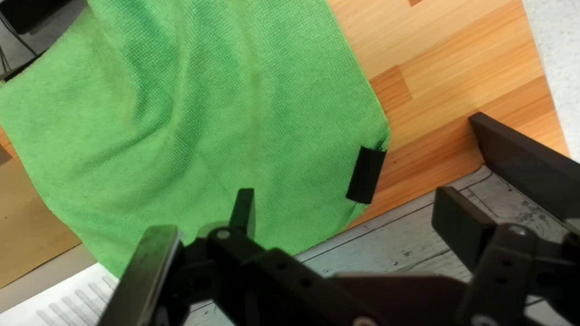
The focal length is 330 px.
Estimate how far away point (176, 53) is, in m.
0.262
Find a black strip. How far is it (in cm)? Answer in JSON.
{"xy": [366, 175], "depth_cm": 27.6}
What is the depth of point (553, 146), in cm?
26.2
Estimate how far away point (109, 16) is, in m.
0.235
